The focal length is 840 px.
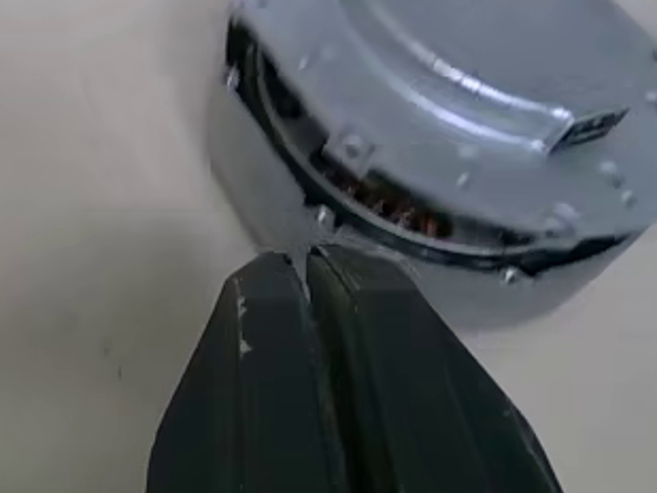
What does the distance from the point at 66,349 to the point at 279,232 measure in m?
0.036

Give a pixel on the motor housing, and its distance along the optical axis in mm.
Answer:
(377, 196), 117 mm

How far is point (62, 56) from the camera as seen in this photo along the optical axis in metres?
0.144

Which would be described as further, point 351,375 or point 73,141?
point 73,141

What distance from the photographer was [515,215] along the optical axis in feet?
0.386

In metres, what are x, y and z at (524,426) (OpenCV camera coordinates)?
(0.016, 0.015, 0.073)

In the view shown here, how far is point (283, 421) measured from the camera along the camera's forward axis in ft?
0.219

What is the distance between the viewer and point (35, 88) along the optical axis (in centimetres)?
13.9

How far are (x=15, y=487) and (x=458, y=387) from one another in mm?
63

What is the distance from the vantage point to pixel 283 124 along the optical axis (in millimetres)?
121

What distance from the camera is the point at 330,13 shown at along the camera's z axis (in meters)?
0.128

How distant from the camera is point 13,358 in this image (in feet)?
0.372

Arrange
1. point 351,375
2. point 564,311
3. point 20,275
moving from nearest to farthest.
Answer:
point 351,375 → point 20,275 → point 564,311

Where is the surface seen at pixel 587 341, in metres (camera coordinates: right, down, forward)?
(0.043, 0.016, 0.152)

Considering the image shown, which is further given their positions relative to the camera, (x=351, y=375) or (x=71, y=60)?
(x=71, y=60)

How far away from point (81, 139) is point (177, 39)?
0.030 meters

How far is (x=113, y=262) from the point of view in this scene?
0.127 meters
